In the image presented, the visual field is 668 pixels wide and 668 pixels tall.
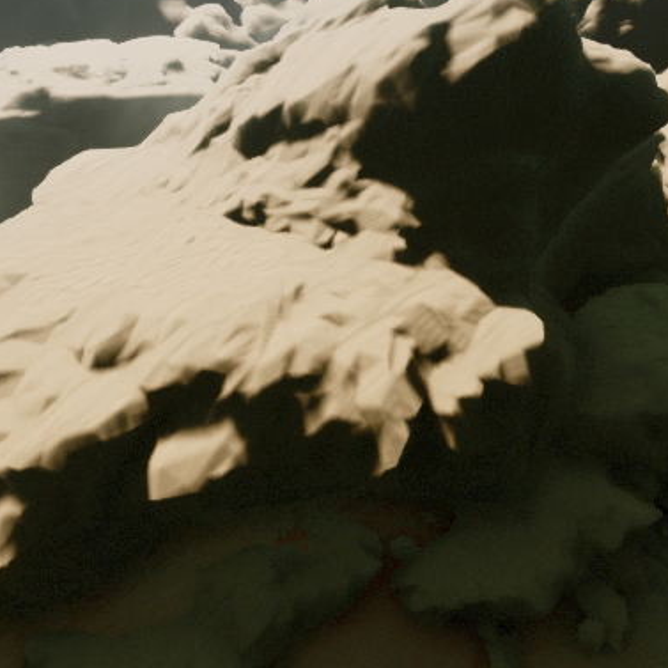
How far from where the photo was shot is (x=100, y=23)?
215 feet

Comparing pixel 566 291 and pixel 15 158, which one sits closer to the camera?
pixel 566 291

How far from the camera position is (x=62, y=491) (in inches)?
444

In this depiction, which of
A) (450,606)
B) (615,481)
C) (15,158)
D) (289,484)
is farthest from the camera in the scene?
(15,158)

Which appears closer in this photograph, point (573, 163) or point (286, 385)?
point (286, 385)

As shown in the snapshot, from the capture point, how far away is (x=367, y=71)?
43.8 feet

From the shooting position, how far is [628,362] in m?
15.5

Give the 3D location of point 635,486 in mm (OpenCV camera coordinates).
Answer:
(6372, 3169, 13886)

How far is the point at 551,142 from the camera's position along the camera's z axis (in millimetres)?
13174

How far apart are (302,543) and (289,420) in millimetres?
3092

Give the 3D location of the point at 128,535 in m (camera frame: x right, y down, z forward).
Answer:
(-4.43, 4.24, 12.09)

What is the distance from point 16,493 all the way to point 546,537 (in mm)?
10622

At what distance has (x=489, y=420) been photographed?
11.1 metres

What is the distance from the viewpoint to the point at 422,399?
10950 millimetres

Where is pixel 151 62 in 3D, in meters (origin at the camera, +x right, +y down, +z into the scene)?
(-16.44, -24.50, 46.90)

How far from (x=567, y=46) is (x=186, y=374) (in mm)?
10370

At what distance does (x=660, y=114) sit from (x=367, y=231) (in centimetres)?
737

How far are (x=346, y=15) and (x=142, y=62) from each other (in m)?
35.8

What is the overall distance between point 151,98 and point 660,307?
40070 mm

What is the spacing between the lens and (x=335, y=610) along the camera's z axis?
11733 millimetres

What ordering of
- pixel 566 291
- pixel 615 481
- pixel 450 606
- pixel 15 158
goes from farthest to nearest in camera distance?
pixel 15 158 > pixel 566 291 > pixel 615 481 > pixel 450 606

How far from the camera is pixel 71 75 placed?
4472cm

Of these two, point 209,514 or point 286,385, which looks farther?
point 209,514
